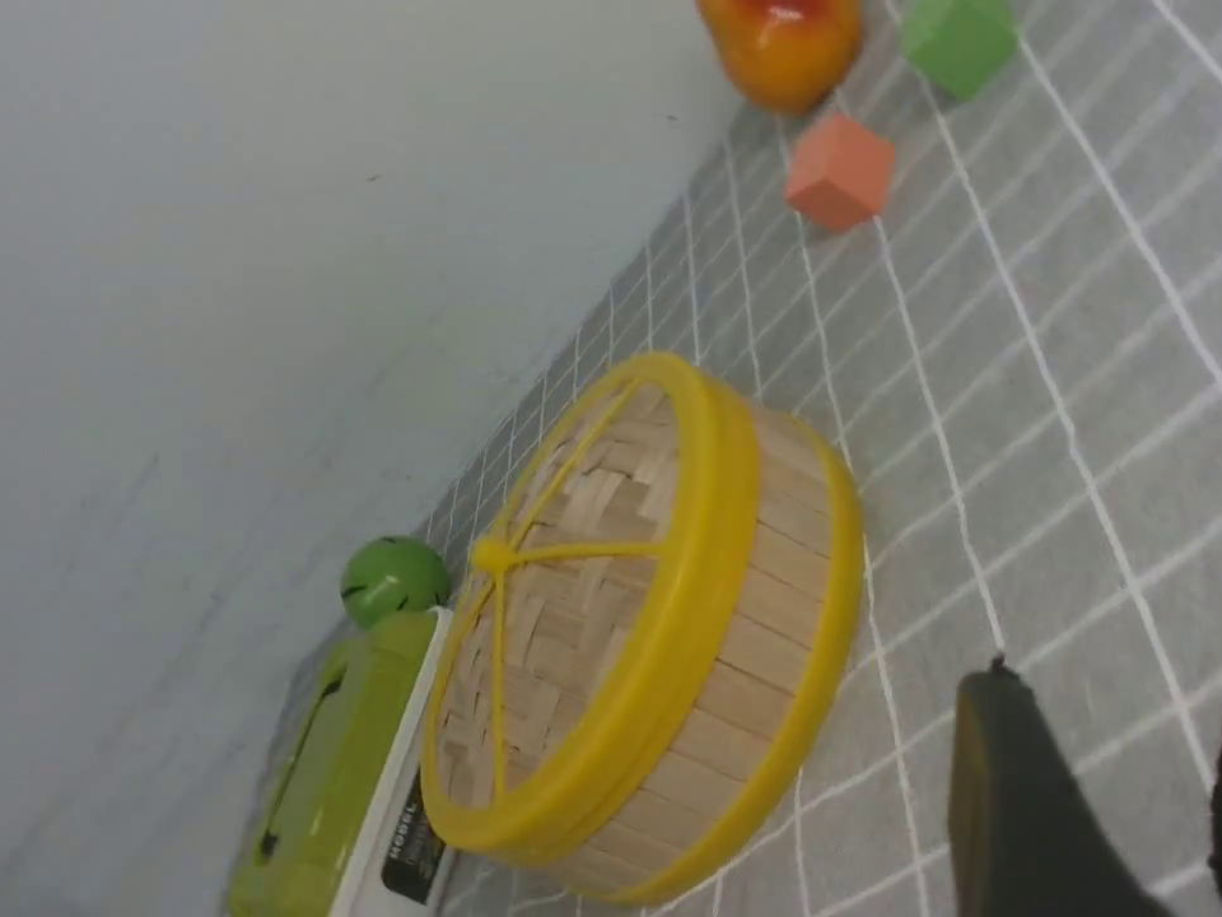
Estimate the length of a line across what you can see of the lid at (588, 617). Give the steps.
Real span ~ 20.1 cm
Opposite edges: (504, 856), (681, 360)
Apparent span = sqrt((681 - 504)**2 + (856 - 360)**2) = 527 px
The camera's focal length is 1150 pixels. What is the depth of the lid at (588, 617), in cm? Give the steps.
Distance = focal length * real span / apparent span = 1150 * 20.1 / 527 = 43.9 cm
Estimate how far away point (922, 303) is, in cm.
51.3
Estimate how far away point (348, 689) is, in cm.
66.9
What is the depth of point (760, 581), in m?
0.411
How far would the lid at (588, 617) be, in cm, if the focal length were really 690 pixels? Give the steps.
Distance = focal length * real span / apparent span = 690 * 20.1 / 527 = 26.3 cm
